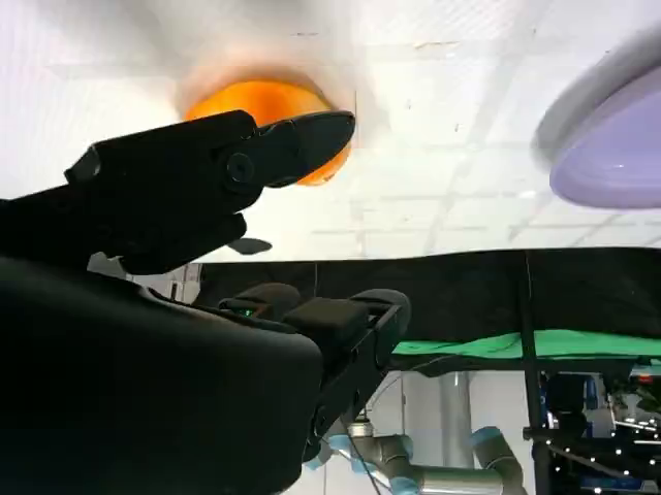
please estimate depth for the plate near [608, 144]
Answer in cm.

27.1

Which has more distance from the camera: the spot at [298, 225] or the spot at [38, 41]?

spot at [298, 225]

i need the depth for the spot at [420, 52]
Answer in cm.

20.6

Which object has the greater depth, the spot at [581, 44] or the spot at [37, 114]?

spot at [37, 114]

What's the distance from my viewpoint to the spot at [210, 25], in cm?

19.0

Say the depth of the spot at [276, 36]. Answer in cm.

19.7

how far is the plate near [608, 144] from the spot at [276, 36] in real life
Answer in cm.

22.9

